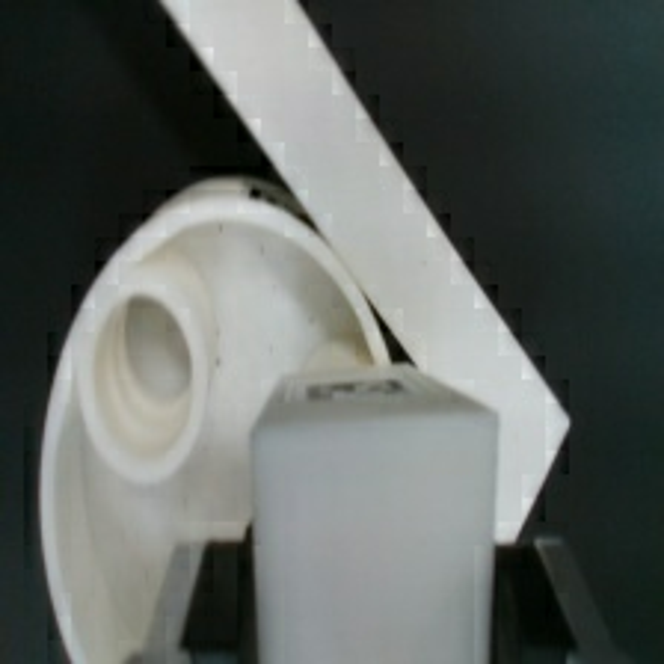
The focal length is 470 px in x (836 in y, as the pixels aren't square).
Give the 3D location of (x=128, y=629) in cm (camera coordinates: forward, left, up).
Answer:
(14.9, 6.6, -5.4)

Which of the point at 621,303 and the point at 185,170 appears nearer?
the point at 185,170

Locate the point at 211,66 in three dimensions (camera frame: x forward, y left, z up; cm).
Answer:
(11.3, 3.0, 3.5)

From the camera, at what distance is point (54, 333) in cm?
15.0

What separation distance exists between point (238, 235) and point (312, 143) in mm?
33

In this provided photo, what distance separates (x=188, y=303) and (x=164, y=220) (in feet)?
0.054

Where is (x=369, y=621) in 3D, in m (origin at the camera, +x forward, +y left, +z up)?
(0.074, -0.005, -0.026)

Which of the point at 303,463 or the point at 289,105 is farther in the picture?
the point at 289,105

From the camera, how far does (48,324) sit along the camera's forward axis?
0.490ft

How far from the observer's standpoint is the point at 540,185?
0.158 m

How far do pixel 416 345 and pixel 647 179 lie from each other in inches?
3.78

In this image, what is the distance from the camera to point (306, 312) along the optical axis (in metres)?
0.144

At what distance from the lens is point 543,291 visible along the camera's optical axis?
0.164 metres

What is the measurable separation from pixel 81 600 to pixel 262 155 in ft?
0.305

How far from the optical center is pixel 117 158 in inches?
5.64

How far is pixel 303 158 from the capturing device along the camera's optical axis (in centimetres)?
11.8

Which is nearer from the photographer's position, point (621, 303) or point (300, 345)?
point (300, 345)

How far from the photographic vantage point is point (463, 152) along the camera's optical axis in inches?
6.05

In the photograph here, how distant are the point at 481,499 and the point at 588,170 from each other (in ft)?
0.378

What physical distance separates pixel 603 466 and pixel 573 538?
0.062ft

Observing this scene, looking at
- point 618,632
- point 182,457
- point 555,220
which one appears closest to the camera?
point 182,457

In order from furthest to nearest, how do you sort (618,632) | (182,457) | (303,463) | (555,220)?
(618,632)
(555,220)
(182,457)
(303,463)

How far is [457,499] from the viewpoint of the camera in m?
0.073
